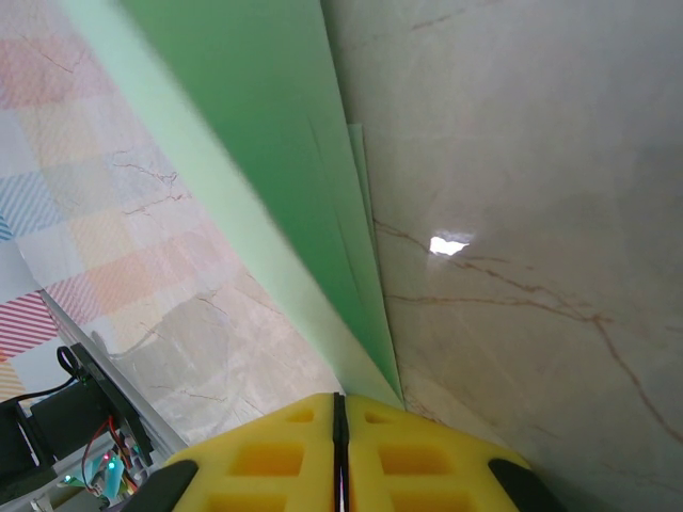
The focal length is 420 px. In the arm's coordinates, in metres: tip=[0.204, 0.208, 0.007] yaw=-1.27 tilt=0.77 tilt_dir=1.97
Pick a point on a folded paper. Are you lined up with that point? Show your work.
Folded paper: pixel (267, 139)
Going straight down, the gripper lands at: (351, 408)
Error right in the picture ≈ -0.011 m
Error up in the picture ≈ 0.060 m
Picture right, in the arm's axes = (cos(yaw), sin(yaw)) = (cos(-1.27), sin(-1.27)) = (0.296, -0.955)
Picture up, in the arm's axes = (-sin(yaw), cos(yaw)) = (0.955, 0.296)
Move = error right * picture right + error up * picture up = -0.011 * (0.296, -0.955) + 0.060 * (0.955, 0.296) = (0.054, 0.028) m
New position = tip + move = (0.204, 0.208) + (0.054, 0.028) = (0.258, 0.236) m
Length of the move = sqrt(0.054^2 + 0.028^2) = 0.061 m
Lined up (within 0.02 m)? 0.061 >= 0.02, so no
